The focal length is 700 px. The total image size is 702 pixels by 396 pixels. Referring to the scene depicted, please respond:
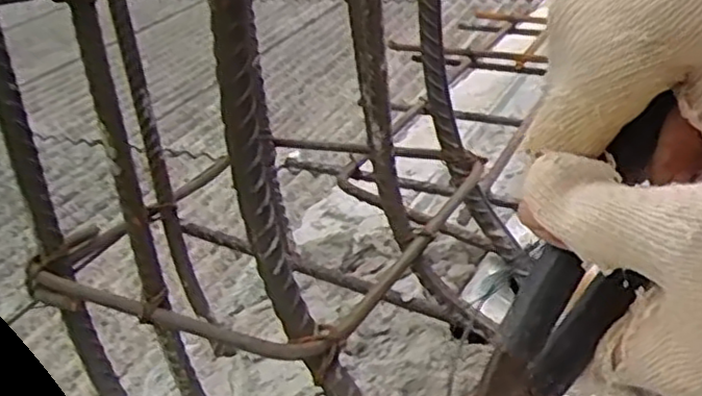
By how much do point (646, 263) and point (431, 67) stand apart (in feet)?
0.672

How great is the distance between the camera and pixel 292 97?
2.611 metres

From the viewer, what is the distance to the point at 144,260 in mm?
314

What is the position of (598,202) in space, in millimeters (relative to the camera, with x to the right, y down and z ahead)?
(87, 2, 246)

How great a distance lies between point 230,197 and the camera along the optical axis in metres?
2.146

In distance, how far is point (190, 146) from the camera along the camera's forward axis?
2.537 meters

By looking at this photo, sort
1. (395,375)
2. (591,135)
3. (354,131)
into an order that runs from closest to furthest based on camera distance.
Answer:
(591,135)
(395,375)
(354,131)

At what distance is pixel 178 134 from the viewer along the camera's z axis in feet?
8.657

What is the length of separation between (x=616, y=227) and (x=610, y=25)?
70mm

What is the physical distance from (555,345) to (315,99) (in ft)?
7.746

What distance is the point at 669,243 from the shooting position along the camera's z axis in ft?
0.744

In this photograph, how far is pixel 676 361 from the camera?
243 millimetres

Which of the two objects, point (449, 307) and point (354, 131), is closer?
point (449, 307)

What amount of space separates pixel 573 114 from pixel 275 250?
0.416 feet

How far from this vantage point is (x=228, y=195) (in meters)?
2.141

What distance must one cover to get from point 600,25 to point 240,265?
157.1 cm

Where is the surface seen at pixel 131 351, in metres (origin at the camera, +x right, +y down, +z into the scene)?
(-0.478, 0.335, 1.533)

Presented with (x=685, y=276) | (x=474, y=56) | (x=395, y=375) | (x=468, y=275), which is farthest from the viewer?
(x=474, y=56)

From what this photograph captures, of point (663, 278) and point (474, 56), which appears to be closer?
point (663, 278)

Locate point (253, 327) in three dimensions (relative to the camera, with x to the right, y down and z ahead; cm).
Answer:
(-6.4, 8.5, 46.1)

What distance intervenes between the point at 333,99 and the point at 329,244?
212.3 cm

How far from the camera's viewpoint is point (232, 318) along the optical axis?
48.4cm

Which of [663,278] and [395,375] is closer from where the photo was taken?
[663,278]
